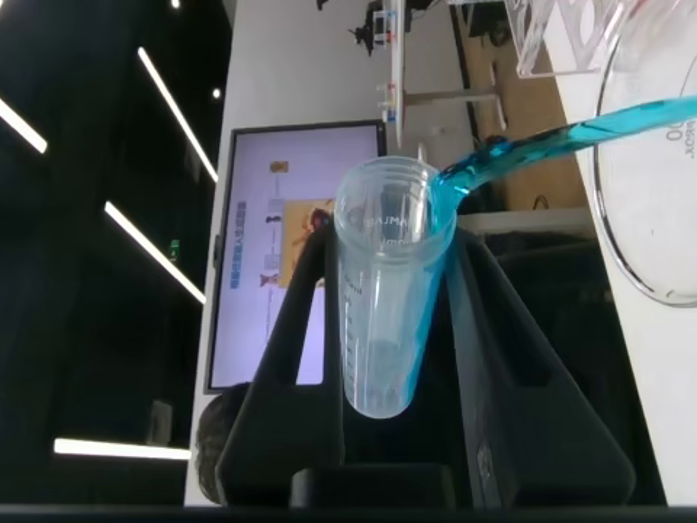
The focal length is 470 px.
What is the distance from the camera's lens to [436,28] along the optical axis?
431.6 cm

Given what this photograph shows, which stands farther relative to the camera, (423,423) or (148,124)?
(148,124)

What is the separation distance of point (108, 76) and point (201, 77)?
150.7cm

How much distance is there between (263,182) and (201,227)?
290.5 centimetres

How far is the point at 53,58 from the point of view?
14.356 ft

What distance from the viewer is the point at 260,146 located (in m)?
3.422

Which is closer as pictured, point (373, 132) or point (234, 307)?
point (234, 307)

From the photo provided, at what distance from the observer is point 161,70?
18.483 feet

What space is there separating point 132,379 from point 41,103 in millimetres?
2745

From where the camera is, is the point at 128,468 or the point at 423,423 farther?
the point at 128,468

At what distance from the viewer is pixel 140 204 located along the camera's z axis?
513.6 centimetres

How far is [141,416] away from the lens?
4.802 m

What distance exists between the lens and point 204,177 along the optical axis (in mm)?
6068

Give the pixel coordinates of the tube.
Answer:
(388, 291)

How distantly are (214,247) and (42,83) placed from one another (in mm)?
2680

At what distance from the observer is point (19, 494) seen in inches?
144.62

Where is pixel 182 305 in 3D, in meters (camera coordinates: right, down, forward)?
(-1.918, 0.511, 5.429)

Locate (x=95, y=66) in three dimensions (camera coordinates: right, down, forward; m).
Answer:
(-2.602, -2.006, 4.795)
